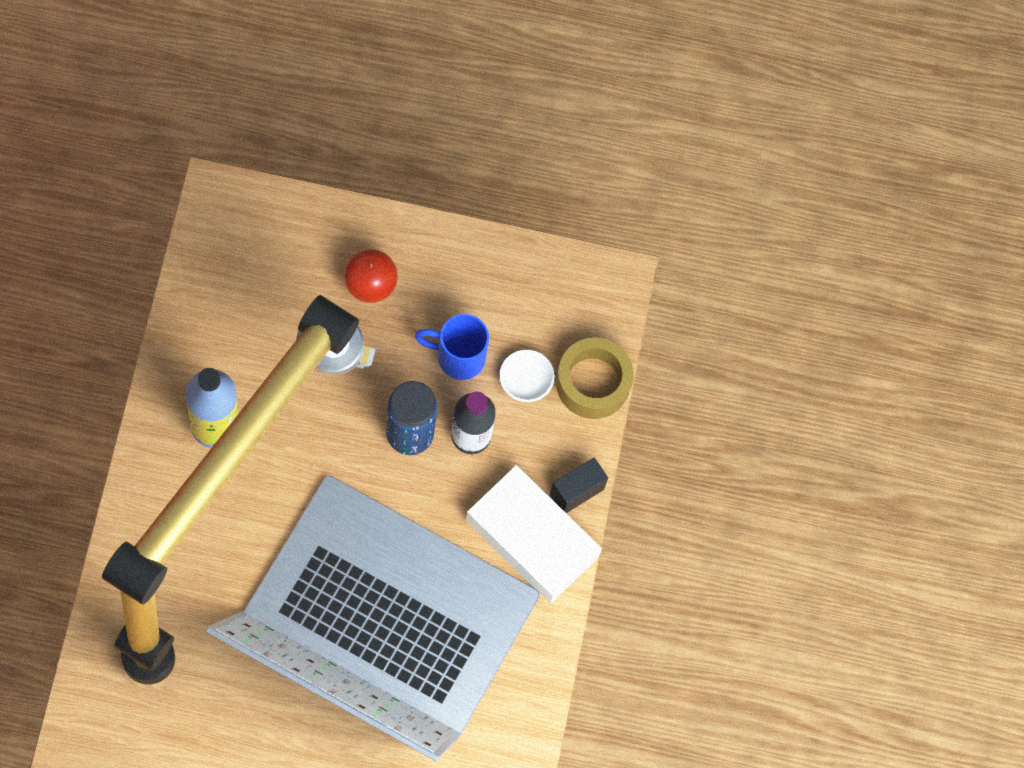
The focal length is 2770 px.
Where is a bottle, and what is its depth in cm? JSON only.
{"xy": [473, 423], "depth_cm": 386.7}
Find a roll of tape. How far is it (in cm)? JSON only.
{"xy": [606, 355], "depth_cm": 401.3}
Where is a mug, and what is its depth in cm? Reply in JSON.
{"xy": [459, 346], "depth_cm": 402.8}
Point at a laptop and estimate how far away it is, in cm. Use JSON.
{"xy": [382, 618], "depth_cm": 388.7}
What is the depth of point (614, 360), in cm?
400.7
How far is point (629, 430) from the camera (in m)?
4.734
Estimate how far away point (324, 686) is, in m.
3.678
